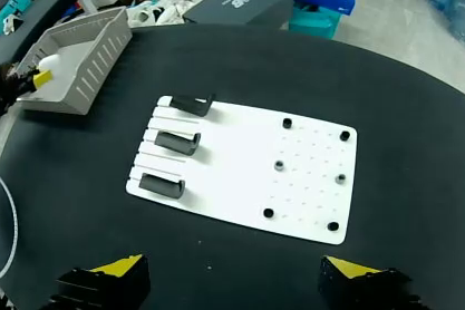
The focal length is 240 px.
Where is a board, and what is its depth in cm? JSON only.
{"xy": [309, 172], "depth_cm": 28.6}
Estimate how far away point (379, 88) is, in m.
0.318
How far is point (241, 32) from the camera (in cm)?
38.4
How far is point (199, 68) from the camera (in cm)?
36.8
